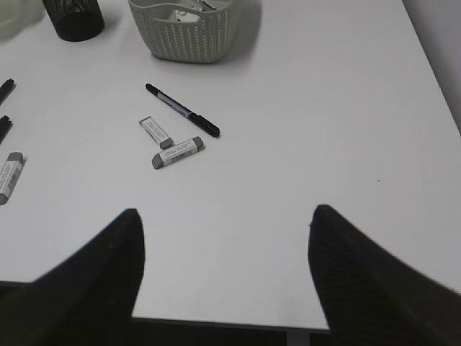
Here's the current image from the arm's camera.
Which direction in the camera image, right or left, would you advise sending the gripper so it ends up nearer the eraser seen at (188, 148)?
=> Left.
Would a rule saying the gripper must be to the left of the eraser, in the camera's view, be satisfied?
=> No.
